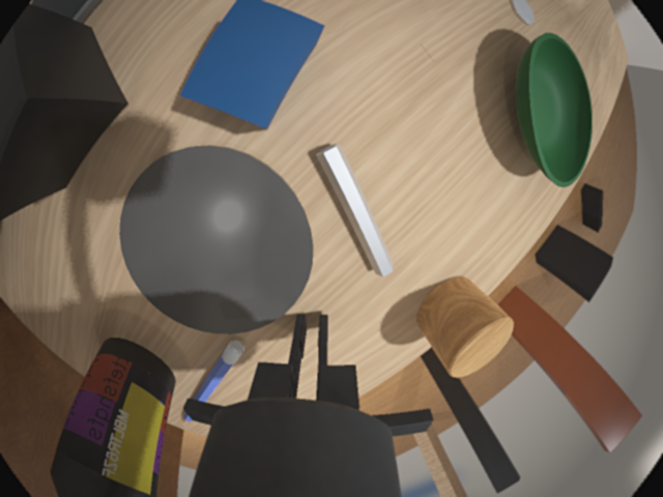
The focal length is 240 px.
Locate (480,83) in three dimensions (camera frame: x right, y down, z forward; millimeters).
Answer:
(71, -79, 81)

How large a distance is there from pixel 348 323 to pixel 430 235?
0.063 metres

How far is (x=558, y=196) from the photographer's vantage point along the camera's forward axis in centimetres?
12.3

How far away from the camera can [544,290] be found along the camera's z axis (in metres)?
1.669

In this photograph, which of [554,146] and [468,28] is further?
[554,146]

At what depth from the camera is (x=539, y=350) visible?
1.057 m

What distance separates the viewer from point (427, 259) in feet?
0.389

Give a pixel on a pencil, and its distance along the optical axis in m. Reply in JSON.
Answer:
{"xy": [219, 372], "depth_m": 0.116}

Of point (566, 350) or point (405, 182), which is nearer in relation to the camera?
point (405, 182)

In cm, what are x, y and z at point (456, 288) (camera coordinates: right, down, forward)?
(6.8, 2.2, 12.0)

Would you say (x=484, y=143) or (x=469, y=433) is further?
(x=469, y=433)

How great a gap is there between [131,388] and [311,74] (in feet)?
0.565

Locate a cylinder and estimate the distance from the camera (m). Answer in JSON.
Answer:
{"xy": [463, 325], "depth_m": 0.101}

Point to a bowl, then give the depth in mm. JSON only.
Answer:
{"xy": [553, 110], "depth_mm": 88}

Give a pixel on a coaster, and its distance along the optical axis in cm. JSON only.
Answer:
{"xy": [215, 239], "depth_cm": 8.8}

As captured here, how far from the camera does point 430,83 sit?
0.079 metres

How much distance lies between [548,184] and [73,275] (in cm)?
30.5

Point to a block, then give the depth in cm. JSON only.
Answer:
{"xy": [252, 60], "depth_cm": 5.2}

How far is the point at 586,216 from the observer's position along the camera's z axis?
4.322ft

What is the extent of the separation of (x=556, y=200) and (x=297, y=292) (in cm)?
19.5

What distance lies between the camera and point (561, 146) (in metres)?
0.095

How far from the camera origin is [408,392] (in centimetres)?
180.1
